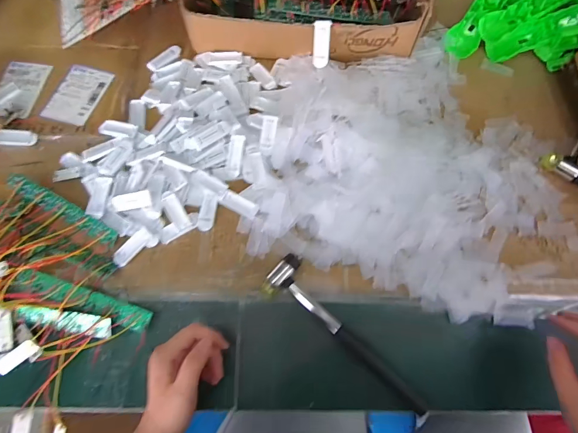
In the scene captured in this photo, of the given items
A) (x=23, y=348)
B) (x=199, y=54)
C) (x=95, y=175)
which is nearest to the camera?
(x=23, y=348)

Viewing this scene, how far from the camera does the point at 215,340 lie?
366mm

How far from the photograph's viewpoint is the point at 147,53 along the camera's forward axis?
57.1 cm

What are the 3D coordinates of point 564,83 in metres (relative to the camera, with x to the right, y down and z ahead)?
(0.436, -0.211, 0.528)

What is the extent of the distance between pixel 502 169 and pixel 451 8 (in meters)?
0.345

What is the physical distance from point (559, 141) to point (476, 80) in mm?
152

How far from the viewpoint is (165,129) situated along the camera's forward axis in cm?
48.4

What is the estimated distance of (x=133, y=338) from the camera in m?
0.414

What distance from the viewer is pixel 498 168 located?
0.467 metres

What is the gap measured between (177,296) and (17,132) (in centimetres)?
35.4

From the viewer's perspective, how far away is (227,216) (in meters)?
0.456

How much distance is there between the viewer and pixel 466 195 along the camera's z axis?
1.423 feet

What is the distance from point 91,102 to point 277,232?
36.3cm

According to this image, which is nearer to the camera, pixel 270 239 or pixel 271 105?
pixel 270 239

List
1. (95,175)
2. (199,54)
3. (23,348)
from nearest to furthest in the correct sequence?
(23,348) → (95,175) → (199,54)

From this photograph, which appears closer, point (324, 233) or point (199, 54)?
point (324, 233)

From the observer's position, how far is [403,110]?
1.633ft

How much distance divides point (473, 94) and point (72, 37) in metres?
0.640

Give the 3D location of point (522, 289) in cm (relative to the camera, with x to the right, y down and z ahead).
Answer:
(30.3, 9.5, 43.4)

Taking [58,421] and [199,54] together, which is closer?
[58,421]

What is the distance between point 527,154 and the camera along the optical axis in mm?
483

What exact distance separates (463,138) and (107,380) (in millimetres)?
573

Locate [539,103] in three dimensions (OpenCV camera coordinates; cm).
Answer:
(39.3, -17.8, 52.4)
